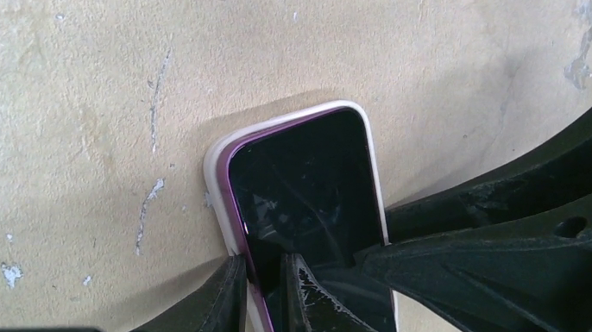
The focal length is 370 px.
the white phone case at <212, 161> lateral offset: Left 21 mm.
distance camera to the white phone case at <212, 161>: 142 mm.
